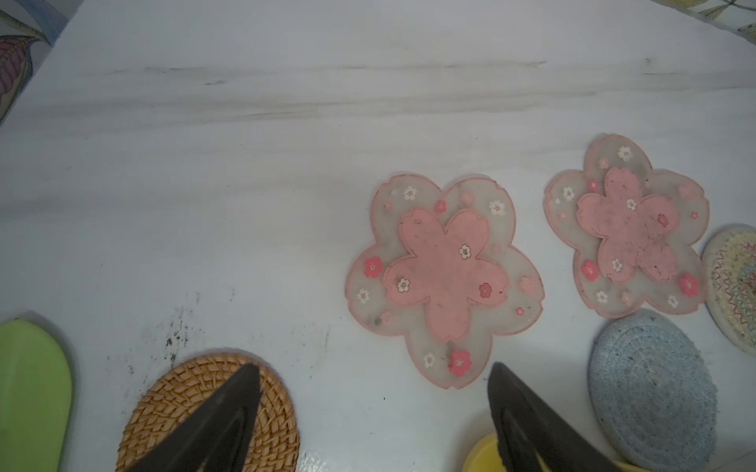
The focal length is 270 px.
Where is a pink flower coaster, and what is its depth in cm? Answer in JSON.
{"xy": [626, 212], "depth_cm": 23.6}
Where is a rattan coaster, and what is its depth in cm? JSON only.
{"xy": [177, 394], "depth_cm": 17.1}
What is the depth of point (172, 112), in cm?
20.9
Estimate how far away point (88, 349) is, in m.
0.173
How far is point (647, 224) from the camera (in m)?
0.236
